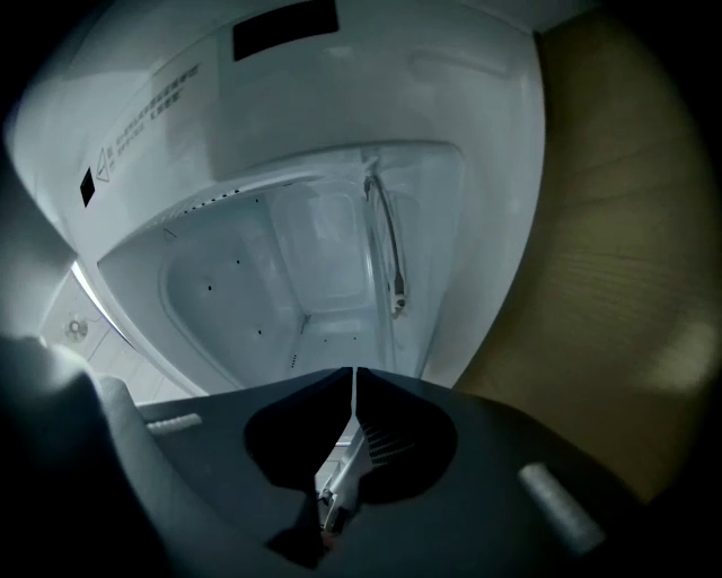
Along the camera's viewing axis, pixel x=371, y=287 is 0.390 m out.
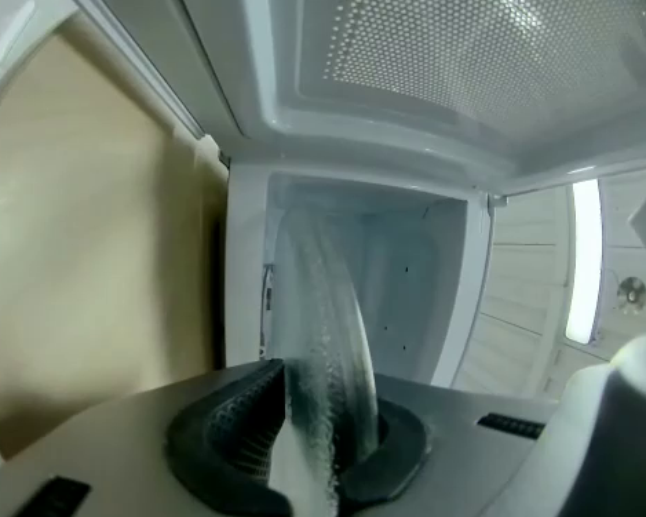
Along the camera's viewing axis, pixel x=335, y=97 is 0.081 m out.
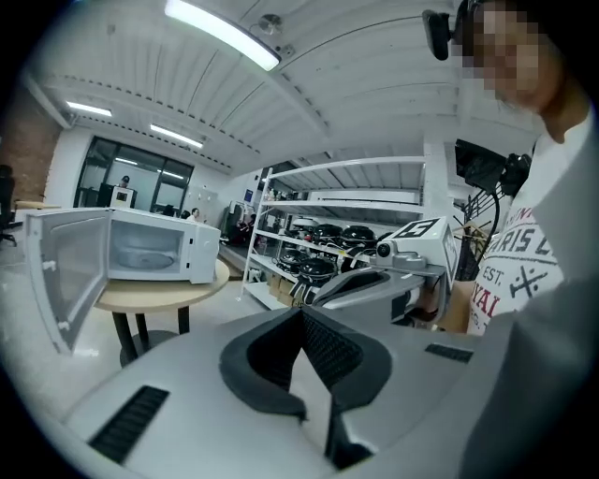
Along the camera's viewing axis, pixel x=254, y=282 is 2.600 m out.
